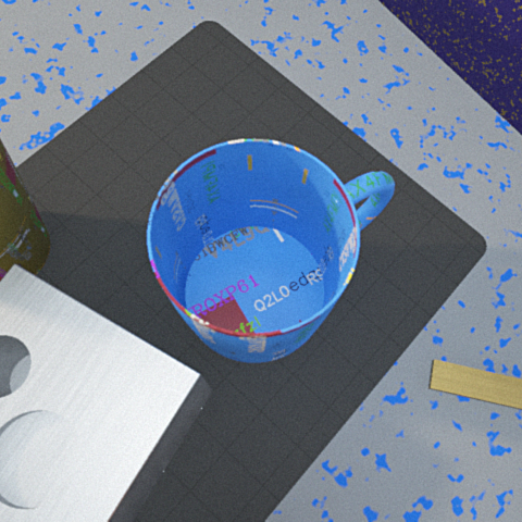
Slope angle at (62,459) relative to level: 0°
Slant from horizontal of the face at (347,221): 89°
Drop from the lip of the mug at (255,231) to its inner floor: 9.0 cm
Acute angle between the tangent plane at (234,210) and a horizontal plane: 87°
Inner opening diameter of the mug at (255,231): 8.4 cm
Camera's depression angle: 71°
